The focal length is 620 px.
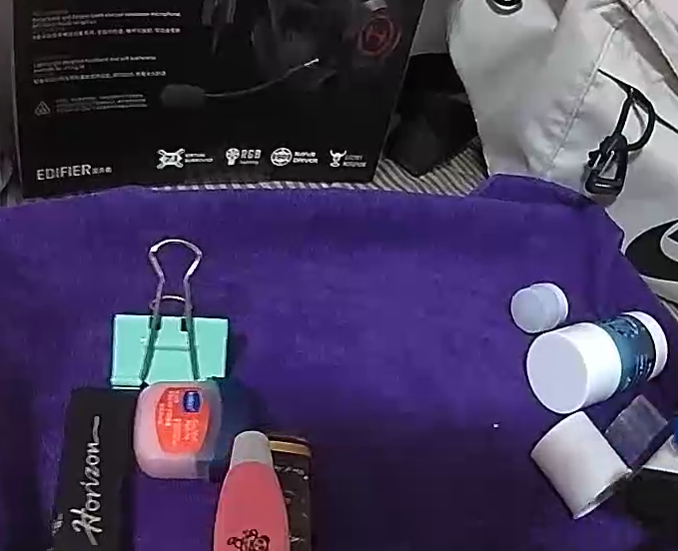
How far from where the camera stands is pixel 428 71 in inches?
17.65

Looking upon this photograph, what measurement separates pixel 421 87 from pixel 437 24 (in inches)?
2.26

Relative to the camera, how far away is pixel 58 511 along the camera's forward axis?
15.5 centimetres

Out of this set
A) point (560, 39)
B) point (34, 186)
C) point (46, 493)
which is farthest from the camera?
point (560, 39)

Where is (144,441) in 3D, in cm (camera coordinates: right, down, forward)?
(-6.0, 5.0, 17.6)

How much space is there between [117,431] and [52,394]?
0.035 meters

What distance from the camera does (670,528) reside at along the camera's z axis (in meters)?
0.165

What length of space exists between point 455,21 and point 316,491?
324mm

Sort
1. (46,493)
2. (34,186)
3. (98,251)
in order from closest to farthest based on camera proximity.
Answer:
1. (46,493)
2. (98,251)
3. (34,186)

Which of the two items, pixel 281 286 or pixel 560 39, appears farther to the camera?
pixel 560 39

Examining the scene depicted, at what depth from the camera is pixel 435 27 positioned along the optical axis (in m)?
0.446

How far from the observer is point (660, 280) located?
0.367 metres

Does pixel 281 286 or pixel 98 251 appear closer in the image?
pixel 98 251

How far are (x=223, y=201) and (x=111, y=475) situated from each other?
0.445 ft

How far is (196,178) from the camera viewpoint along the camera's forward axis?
337mm

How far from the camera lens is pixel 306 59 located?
12.45 inches

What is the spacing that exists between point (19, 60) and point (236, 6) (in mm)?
105

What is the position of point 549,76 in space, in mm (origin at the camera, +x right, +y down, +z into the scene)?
(123, -122, 333)

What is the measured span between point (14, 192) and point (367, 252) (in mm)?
191

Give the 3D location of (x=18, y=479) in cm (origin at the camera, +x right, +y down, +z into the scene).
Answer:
(-9.7, 5.8, 16.0)

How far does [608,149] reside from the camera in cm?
31.7

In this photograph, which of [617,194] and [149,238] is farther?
[617,194]

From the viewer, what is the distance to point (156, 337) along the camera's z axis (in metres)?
0.211
